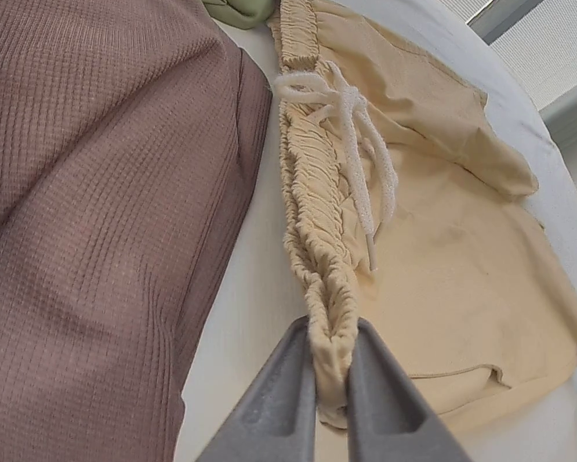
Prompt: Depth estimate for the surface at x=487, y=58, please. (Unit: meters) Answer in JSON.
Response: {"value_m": 0.81}

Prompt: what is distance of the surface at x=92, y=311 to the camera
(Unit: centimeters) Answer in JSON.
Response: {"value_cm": 10}

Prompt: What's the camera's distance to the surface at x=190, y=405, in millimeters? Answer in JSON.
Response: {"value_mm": 123}

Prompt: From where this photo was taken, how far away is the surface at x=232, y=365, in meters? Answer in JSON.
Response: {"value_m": 0.14}

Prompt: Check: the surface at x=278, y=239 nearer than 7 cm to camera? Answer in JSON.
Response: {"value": false}

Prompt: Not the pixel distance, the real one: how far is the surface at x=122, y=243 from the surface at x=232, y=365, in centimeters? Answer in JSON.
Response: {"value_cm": 7}

